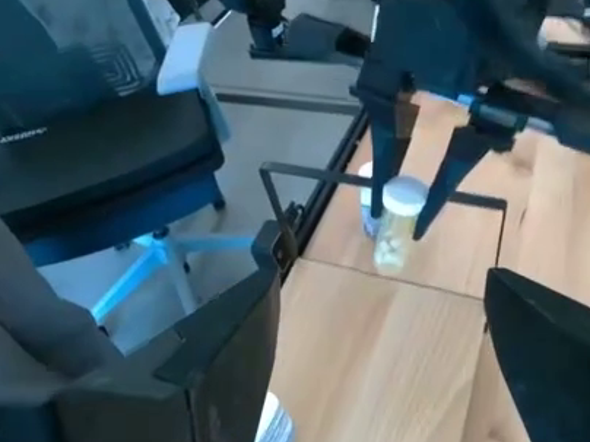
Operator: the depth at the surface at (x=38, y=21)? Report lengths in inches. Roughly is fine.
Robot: 46 inches.
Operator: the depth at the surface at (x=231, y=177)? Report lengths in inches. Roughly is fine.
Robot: 76 inches.
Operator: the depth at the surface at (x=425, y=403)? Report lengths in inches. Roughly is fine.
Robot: 15 inches.
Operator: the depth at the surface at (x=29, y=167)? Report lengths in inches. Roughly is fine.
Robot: 46 inches.
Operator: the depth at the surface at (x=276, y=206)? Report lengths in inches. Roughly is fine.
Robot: 18 inches.
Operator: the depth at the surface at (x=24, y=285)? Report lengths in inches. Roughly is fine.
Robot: 35 inches.
